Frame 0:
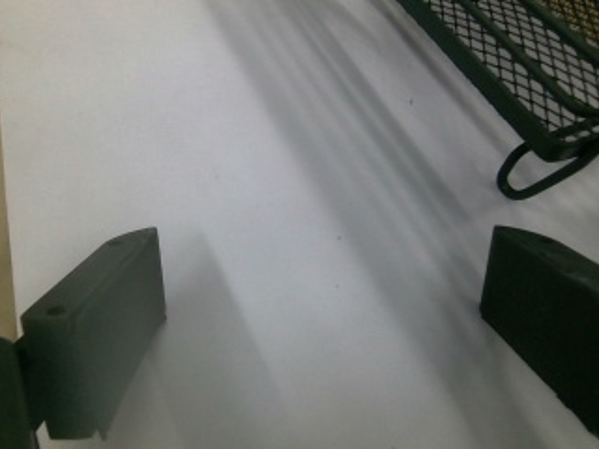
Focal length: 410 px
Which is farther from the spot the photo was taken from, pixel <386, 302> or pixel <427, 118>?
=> pixel <427, 118>
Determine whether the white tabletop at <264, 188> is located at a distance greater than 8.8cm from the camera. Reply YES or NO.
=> YES
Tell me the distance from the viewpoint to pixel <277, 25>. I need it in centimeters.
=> 15.5
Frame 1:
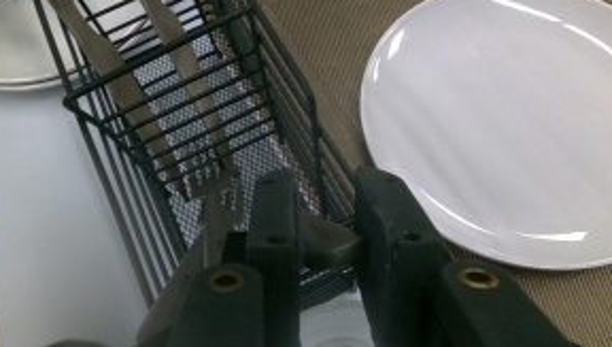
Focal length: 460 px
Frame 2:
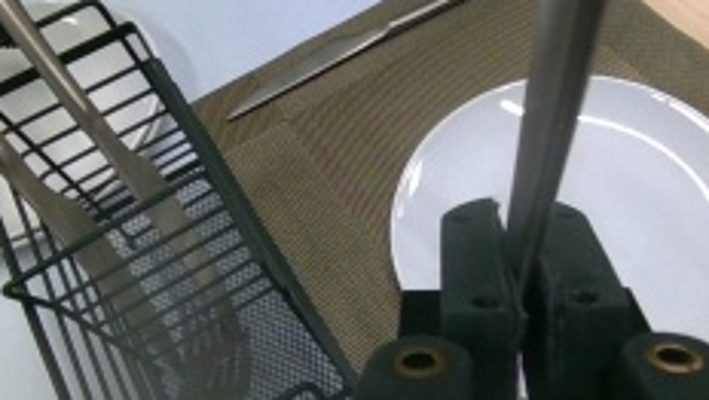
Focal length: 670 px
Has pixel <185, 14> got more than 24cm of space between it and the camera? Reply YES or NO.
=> YES
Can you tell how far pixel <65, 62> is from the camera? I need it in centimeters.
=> 31.3
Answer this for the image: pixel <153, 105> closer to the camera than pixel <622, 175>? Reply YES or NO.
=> NO
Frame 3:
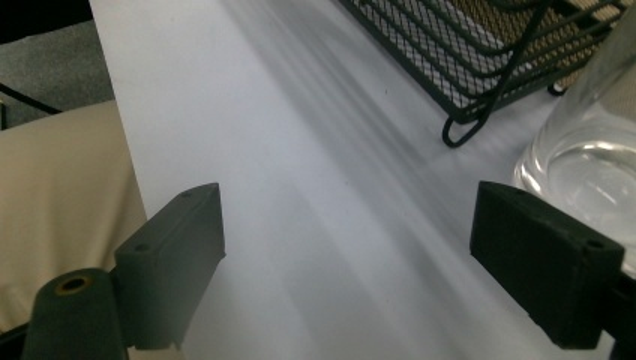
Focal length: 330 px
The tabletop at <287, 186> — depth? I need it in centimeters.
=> 14.4
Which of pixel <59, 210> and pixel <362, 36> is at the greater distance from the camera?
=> pixel <59, 210>
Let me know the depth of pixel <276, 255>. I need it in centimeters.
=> 12.9
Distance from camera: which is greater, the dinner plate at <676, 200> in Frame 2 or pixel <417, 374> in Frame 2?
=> dinner plate at <676, 200> in Frame 2
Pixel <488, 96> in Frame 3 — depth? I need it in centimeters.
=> 11.1
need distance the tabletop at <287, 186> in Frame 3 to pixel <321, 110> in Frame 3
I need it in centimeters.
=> 4.6
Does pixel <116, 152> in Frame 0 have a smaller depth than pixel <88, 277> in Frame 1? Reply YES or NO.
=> YES
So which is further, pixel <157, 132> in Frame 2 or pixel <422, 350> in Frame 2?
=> pixel <157, 132> in Frame 2
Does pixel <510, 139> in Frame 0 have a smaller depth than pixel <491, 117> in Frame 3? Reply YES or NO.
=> YES
